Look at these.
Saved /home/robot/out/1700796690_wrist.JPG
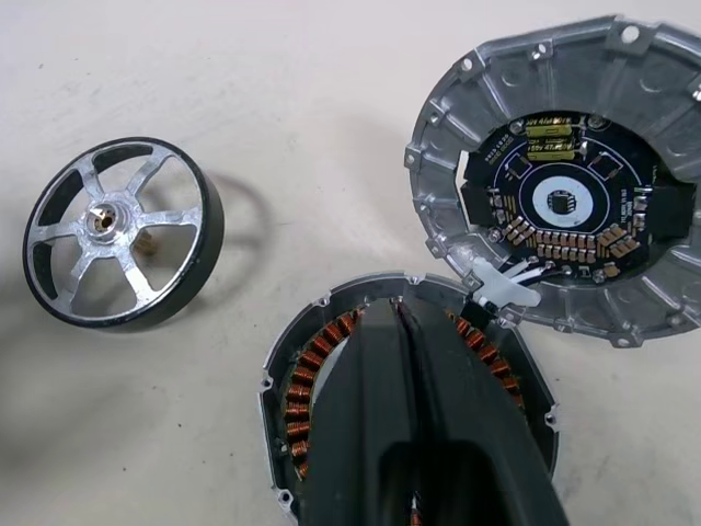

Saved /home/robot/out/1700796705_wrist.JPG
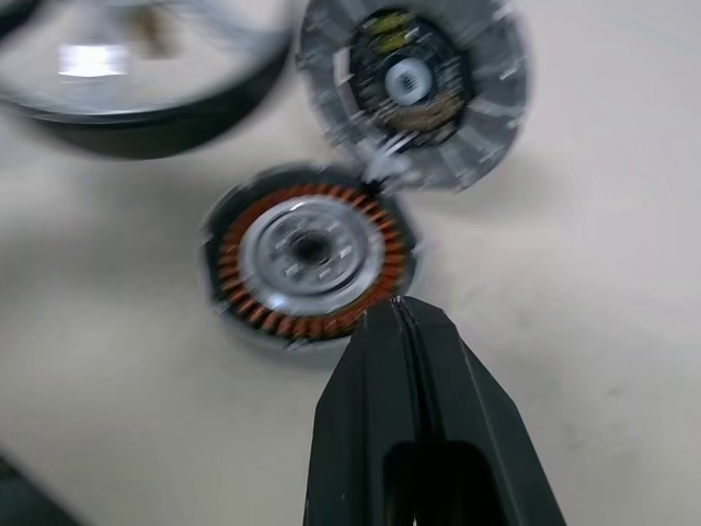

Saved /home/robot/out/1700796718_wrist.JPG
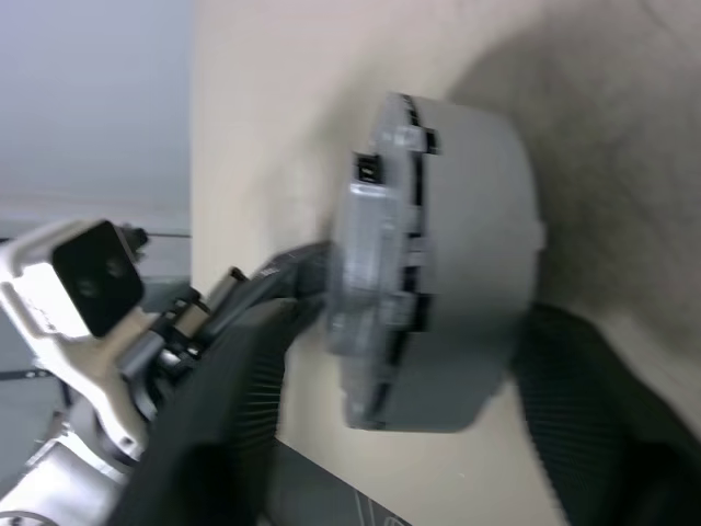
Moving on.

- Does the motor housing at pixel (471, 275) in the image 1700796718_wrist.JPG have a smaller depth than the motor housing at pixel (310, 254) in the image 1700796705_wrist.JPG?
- yep
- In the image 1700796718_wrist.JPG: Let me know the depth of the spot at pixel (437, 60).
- about 0.138 m
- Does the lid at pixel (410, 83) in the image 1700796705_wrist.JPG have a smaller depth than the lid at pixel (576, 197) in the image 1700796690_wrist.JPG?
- nope
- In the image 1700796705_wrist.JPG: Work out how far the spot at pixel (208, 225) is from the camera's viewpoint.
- about 0.183 m
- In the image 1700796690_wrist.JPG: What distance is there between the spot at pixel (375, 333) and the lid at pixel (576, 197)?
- about 0.073 m
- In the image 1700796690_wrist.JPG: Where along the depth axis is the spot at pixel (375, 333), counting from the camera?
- about 0.077 m
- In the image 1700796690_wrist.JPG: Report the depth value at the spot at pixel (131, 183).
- about 0.174 m
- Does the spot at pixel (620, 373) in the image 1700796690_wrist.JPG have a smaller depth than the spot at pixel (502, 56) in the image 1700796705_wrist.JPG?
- nope
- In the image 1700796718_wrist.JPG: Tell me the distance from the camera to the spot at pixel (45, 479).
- about 0.182 m
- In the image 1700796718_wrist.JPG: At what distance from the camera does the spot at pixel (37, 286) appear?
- about 0.153 m
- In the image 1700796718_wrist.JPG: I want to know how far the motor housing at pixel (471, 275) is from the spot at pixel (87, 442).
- about 0.183 m
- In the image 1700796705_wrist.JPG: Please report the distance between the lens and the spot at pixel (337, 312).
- about 0.169 m
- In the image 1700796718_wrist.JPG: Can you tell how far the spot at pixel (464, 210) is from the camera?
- about 0.077 m
